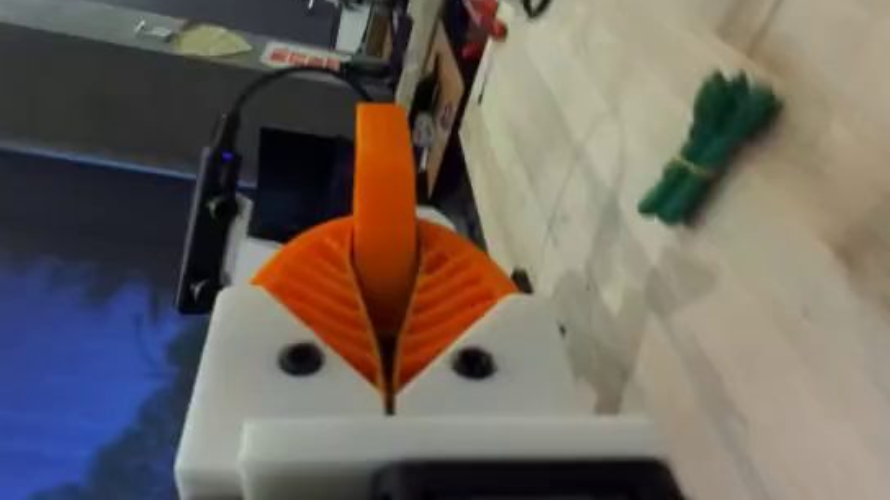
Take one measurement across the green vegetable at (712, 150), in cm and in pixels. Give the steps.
Physical span ≈ 8.9 cm
Opposite edges: (673, 224), (750, 79)
Apparent span = √((750 − 673)² + (224 − 79)²) = 164 px
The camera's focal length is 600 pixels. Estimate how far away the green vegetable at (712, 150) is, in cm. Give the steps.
Distance from the camera = focal length × physical span / apparent span = 600 × 8.9 / 164 = 32.6 cm
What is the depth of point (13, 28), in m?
2.97
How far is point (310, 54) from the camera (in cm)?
337.7
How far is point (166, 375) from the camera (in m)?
2.52
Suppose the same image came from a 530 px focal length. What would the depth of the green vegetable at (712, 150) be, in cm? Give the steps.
Distance from the camera = focal length × physical span / apparent span = 530 × 8.9 / 164 = 28.8 cm
